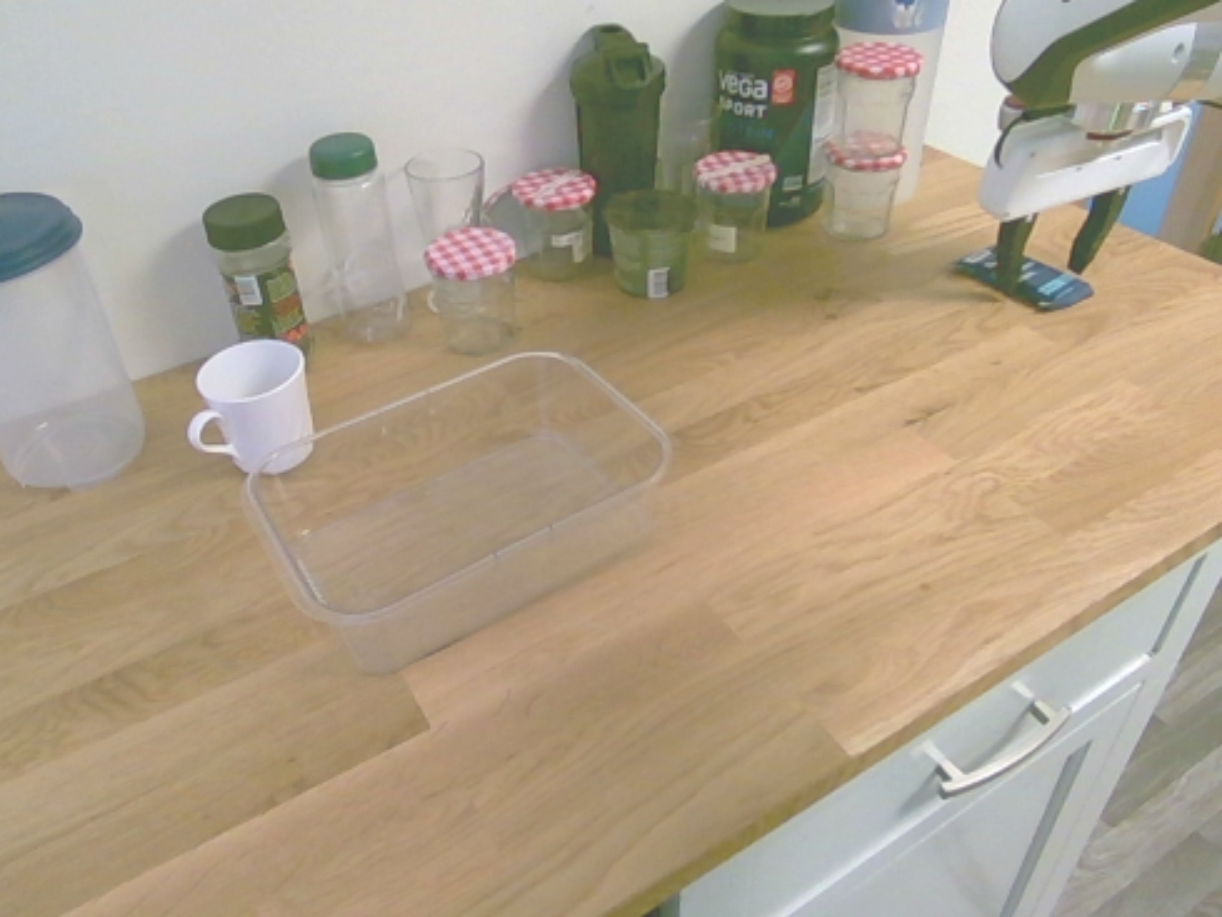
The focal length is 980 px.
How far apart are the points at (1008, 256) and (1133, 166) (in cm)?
12.4
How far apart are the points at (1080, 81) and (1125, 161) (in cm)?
22.5
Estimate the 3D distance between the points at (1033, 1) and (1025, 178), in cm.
18.5
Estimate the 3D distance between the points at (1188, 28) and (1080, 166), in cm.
19.0
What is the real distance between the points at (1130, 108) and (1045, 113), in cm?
6.1
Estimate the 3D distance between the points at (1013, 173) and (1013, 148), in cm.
2.0
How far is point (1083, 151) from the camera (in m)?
0.83
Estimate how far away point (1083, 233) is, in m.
0.93
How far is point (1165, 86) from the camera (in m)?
0.68
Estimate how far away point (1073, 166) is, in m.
0.83
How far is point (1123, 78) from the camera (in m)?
0.68
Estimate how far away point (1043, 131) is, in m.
0.81
